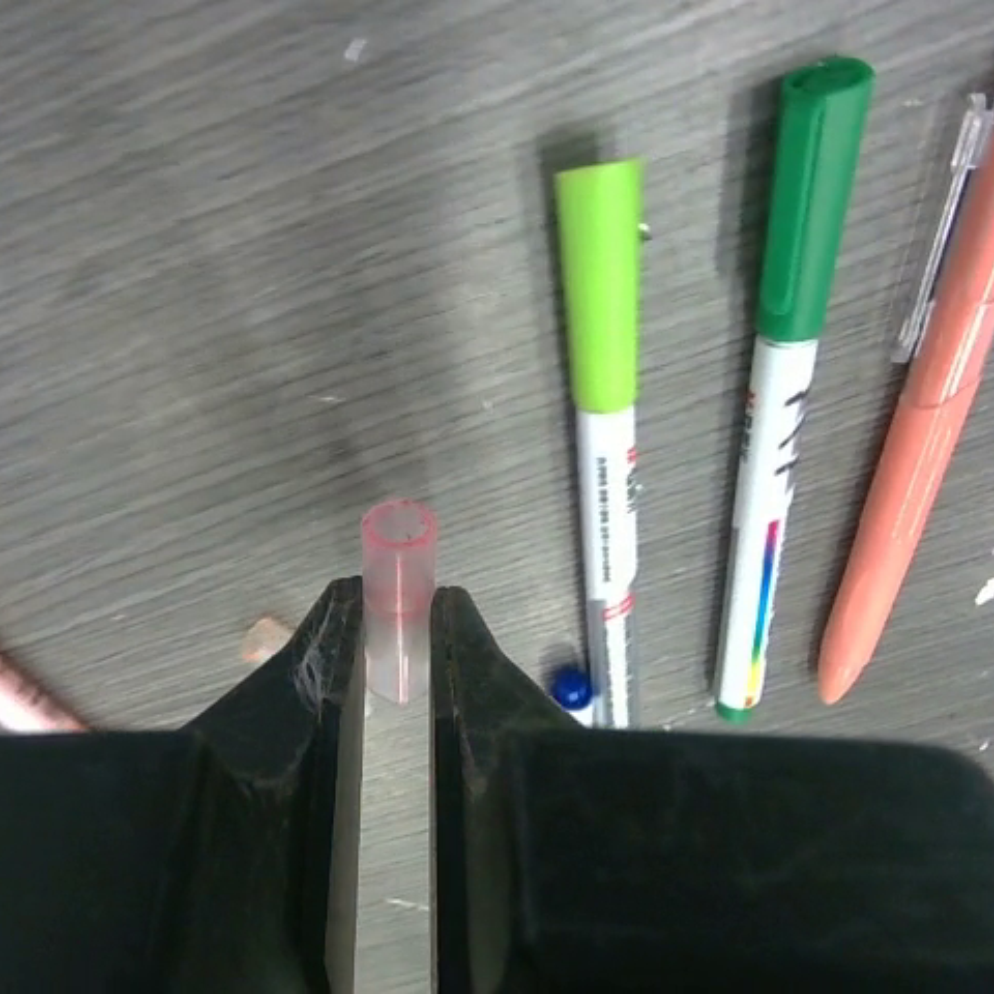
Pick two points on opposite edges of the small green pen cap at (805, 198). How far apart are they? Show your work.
True size ≈ 1.1 cm
Edge pixels: (774, 192), (845, 206)
Apparent size = √((845 - 774)² + (206 - 192)²) = 72 px
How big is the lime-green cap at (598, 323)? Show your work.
True size ≈ 4.0 cm
Edge pixels: (598, 164), (598, 411)
Apparent size = 411 - 164 = 247 px
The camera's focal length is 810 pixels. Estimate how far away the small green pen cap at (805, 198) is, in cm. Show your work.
Depth = focal length × true size / apparent size = 810 × 1.1 / 72 = 12.4 cm
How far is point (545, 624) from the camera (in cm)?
18.4
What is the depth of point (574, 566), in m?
0.175
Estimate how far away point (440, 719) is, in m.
0.085
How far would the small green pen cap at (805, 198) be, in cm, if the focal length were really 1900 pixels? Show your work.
Depth = focal length × true size / apparent size = 1900 × 1.1 / 72 = 29.0 cm
